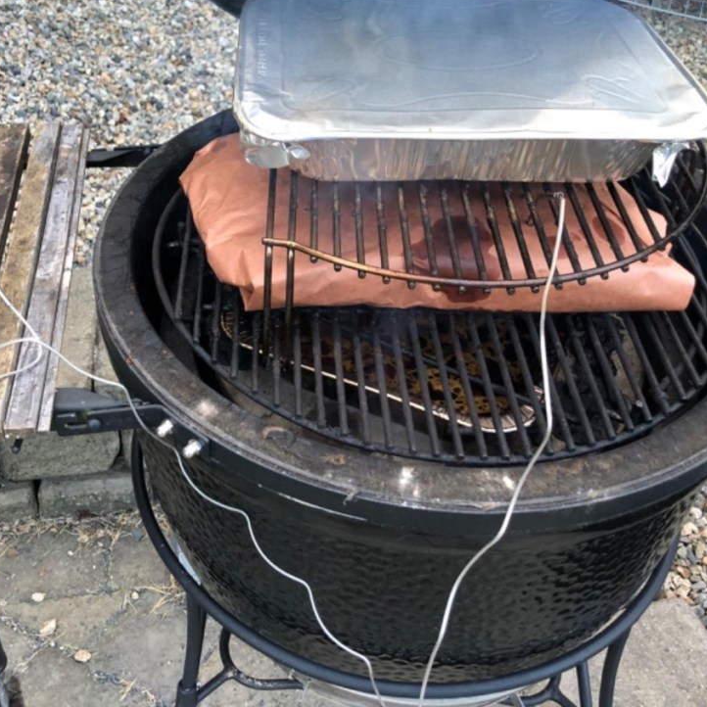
how far the food on lower grate at 425,240 from the disposable aluminum tray at 458,85
Answer: about 10.9 cm
In this picture, how far from the camera is the disposable aluminum tray?
Answer: about 90.5 cm
how far away is the food on lower grate at 425,240 from the camera in this shot
Answer: about 93.0 cm
How far into the scene is pixel 417,90, counting from the camera?
Answer: about 90.1 cm
